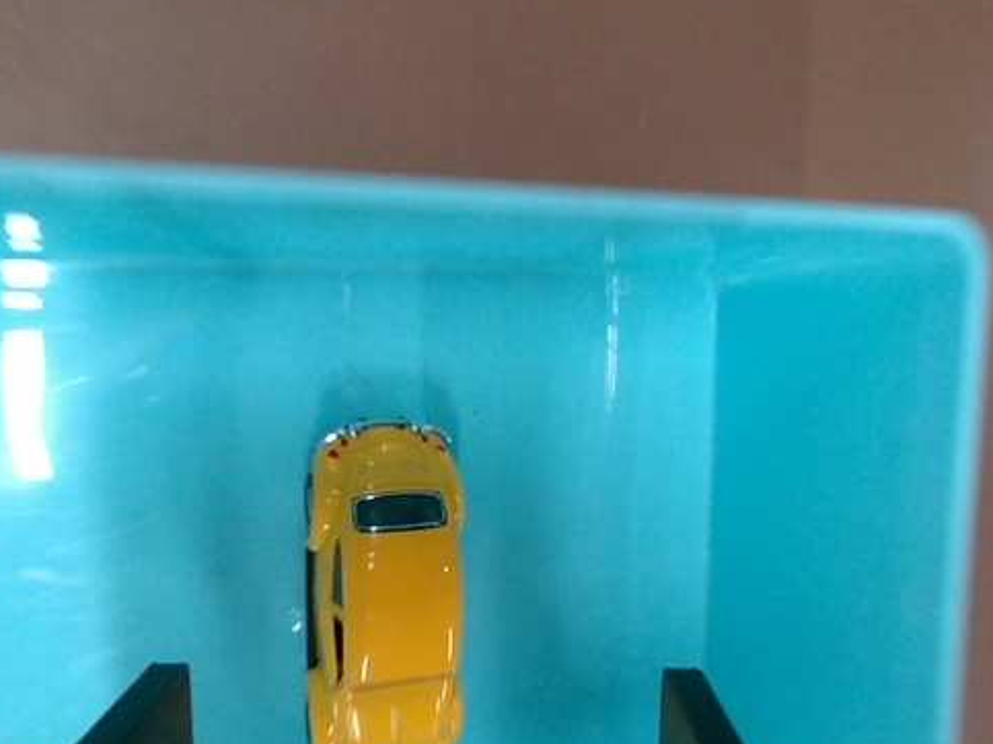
For the fingers to line up with the teal bin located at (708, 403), the hand should shift nine centimetres right.
Along where the gripper points, the separation between its tips and the teal bin is thirteen centimetres.
Lining the jaws up with the yellow beetle car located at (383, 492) requires a translation of two centimetres left and three centimetres up.
Per the wrist feed, pointing the jaws at the teal bin needs a move up.
The forward offset of the yellow beetle car from the gripper's fingertips along the approach axis is five centimetres.
